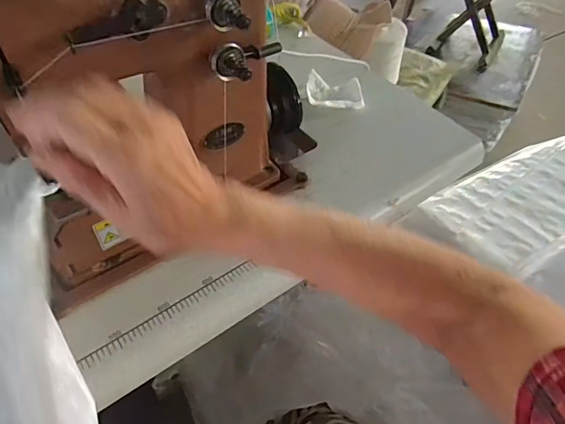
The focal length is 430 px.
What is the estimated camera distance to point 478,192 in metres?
0.86

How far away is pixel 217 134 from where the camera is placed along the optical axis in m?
0.46

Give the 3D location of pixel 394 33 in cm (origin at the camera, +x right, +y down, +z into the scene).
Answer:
(29.0, -46.2, 112.1)

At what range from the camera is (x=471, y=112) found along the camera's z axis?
1579 mm

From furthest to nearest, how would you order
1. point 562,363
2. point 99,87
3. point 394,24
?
1. point 394,24
2. point 99,87
3. point 562,363

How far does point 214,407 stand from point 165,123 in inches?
31.67

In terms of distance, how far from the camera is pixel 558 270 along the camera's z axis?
2.153 feet

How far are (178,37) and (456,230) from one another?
0.60 m

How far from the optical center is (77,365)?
38.9 centimetres

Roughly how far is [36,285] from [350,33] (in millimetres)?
989

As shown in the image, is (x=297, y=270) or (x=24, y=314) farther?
(x=24, y=314)

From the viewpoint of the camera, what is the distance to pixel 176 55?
0.38 meters

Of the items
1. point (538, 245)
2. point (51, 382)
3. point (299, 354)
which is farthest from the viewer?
point (299, 354)

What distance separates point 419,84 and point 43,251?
1150mm

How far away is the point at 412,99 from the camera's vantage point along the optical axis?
64.5 cm

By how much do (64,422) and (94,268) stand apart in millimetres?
153

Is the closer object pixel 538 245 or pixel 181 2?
pixel 181 2

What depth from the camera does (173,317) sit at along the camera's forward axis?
0.43m

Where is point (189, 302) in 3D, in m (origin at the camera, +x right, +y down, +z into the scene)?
(-0.094, 0.092, 0.439)

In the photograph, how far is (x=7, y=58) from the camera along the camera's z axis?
0.997 ft

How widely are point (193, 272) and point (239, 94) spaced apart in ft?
0.64

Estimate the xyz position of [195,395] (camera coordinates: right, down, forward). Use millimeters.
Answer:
(-194, 408, 965)

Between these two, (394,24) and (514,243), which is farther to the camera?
(394,24)
